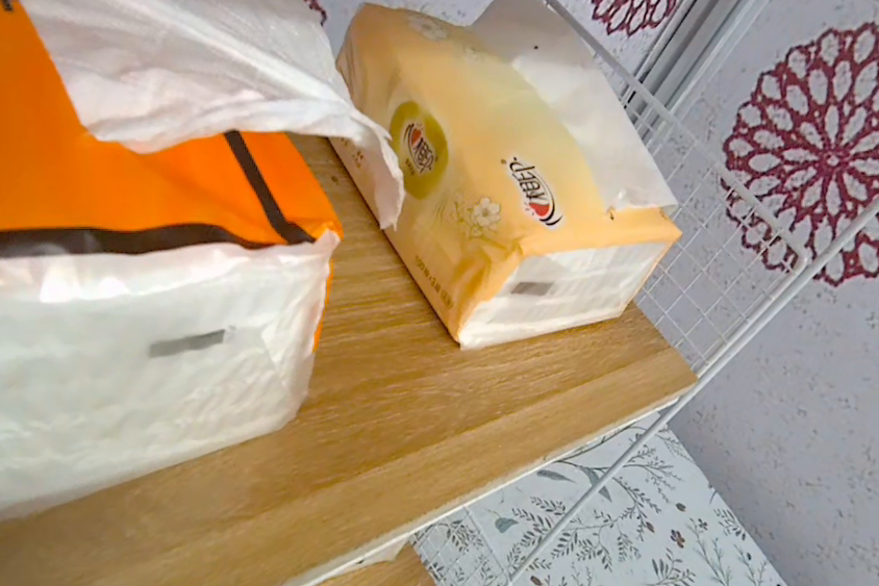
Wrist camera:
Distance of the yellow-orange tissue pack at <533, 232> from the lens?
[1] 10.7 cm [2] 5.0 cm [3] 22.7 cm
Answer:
3
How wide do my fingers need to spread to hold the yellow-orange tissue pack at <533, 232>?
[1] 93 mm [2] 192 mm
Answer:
1
